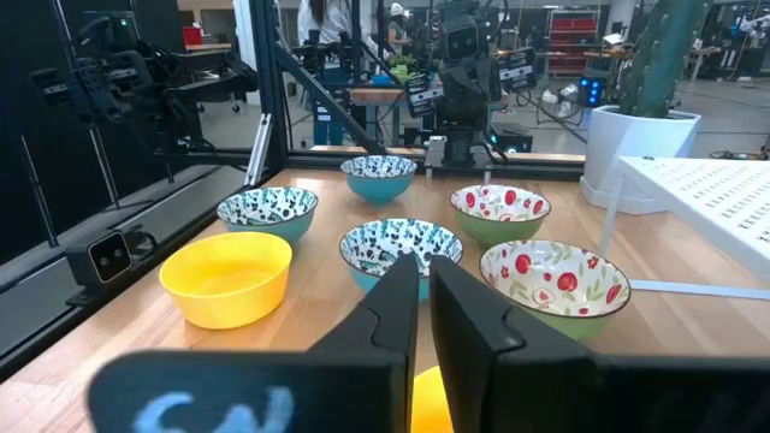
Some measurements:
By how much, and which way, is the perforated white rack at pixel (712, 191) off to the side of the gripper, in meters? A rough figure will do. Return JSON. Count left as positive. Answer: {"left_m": -0.23}
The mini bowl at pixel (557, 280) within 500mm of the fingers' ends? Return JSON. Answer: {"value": true}
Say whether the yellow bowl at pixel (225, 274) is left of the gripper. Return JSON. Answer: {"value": true}
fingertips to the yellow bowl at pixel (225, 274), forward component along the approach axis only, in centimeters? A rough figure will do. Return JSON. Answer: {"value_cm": 29}
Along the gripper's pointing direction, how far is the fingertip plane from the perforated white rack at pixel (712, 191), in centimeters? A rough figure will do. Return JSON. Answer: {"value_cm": 18}
